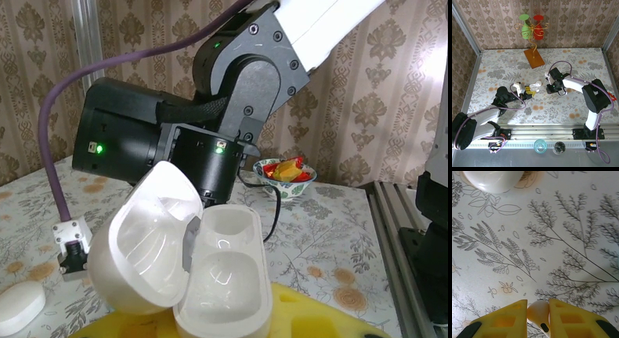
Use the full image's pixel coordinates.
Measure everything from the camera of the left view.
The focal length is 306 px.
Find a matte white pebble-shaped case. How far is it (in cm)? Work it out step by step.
Location: (15, 307)
Edge pixels: (4, 292), (28, 324)
Size in the image = sqrt((28 - 4)^2 + (324 - 292)^2) = 40 px
True size: about 4.4 cm
Distance = focal length * true size / size in the image = 306 * 4.4 / 40 = 33.7 cm
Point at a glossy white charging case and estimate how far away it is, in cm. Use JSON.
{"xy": [226, 291], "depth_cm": 6.8}
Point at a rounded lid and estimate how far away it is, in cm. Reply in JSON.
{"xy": [144, 236], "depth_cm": 7.0}
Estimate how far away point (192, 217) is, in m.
0.091
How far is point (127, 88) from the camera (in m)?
0.210
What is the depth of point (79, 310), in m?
0.341
